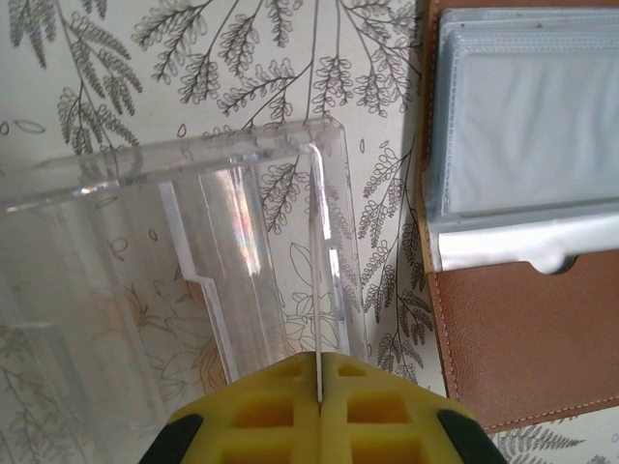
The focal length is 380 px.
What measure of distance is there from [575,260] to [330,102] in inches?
4.50

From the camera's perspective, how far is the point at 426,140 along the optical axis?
5.23 inches

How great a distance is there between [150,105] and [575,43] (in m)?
0.14

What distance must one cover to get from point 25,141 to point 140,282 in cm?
5.5

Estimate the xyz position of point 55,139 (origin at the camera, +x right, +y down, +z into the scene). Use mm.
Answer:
(-78, -28, 114)

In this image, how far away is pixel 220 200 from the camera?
0.13m

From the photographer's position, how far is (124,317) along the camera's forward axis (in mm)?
133

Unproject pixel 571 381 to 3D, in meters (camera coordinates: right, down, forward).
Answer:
(0.095, 0.054, 0.136)

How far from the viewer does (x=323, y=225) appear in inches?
5.46

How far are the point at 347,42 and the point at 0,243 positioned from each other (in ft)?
0.42

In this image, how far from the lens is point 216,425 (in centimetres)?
6.0

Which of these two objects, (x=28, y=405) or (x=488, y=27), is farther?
(x=28, y=405)

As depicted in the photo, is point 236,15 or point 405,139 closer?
point 236,15

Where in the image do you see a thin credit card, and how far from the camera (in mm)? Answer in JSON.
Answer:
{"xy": [316, 290], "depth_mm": 144}

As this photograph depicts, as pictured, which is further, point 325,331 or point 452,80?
point 325,331

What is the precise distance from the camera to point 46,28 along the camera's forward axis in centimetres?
10.5

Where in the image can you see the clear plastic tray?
(193,242)

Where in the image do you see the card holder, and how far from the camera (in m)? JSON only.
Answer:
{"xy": [522, 338], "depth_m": 0.137}

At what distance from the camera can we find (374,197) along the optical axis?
139 millimetres

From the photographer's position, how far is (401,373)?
6.60 inches
